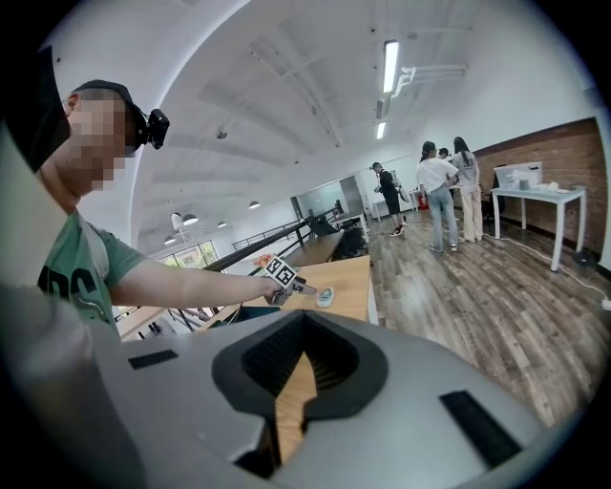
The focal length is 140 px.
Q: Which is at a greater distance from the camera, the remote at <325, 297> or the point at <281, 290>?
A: remote at <325, 297>
